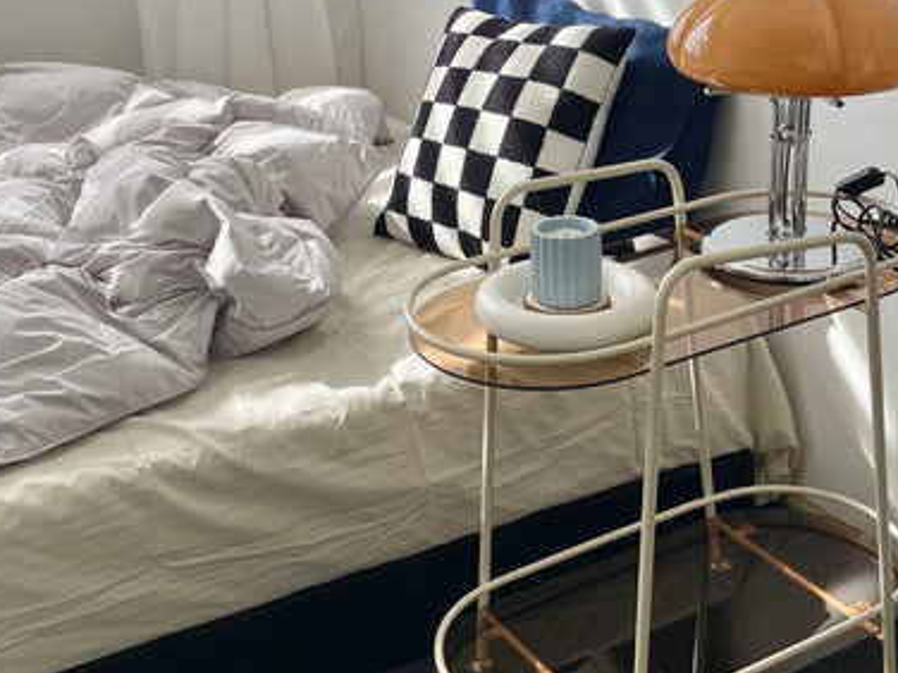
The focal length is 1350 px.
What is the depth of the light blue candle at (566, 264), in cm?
150.5
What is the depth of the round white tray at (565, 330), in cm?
148.0
